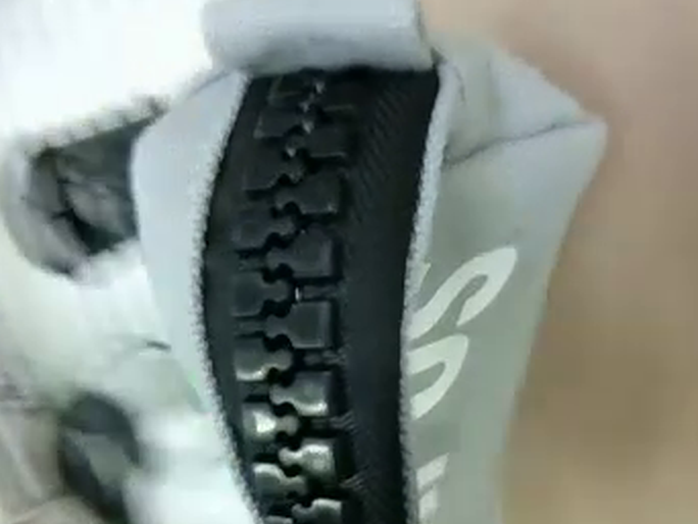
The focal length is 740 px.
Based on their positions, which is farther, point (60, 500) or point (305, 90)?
point (60, 500)

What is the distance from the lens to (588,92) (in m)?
0.189

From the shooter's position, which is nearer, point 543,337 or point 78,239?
point 543,337

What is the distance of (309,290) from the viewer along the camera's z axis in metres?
0.085

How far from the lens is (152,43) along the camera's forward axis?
1.403 ft

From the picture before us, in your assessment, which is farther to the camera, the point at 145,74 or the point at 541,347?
the point at 145,74

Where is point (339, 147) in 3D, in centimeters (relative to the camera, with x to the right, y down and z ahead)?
(-0.1, -1.3, 8.7)

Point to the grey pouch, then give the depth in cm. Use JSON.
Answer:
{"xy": [321, 323], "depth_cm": 8.5}

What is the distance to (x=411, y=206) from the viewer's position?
0.087 metres

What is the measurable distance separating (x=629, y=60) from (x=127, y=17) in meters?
0.337

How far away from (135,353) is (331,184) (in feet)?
1.591

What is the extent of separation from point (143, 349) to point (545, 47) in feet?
1.355

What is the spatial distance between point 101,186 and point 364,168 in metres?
0.326

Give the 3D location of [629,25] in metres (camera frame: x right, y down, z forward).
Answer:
(0.072, -0.062, 0.177)

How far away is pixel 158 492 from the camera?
17.61 inches

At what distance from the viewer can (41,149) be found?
39.1 cm

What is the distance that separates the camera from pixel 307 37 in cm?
9.1

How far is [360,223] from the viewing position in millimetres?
85
